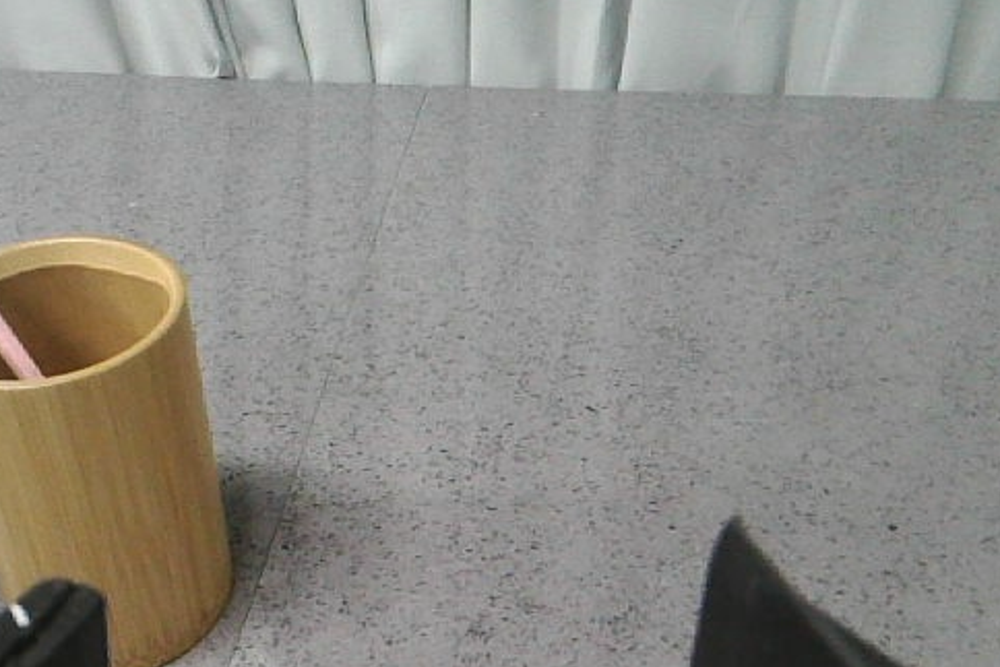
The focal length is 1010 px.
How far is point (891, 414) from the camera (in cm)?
44.9
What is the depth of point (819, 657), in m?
0.089
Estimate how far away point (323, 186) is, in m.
0.639
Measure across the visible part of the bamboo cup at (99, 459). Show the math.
Physical size ≈ 15.2 cm
Endpoints: (18, 244), (174, 659)
Apparent size = √((174 − 18)² + (659 − 244)²) = 443 px
